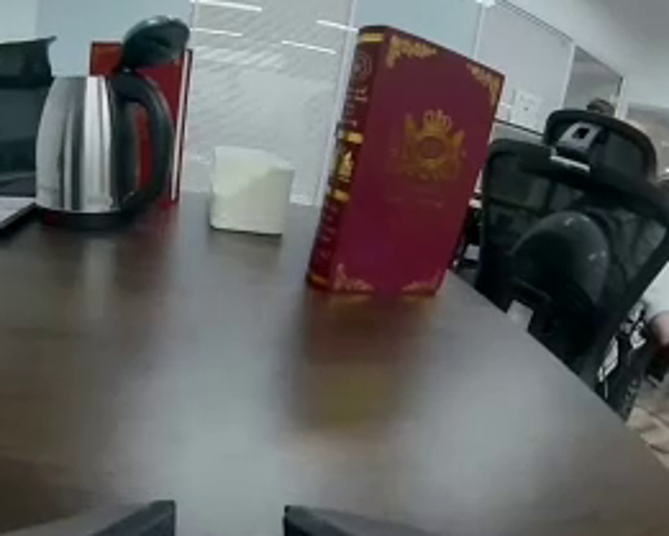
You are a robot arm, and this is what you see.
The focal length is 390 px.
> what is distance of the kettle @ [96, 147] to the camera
The kettle @ [96, 147] sits about 44.1 cm away.
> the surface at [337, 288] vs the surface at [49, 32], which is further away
The surface at [49, 32] is deeper.
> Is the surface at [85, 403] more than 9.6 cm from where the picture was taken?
yes
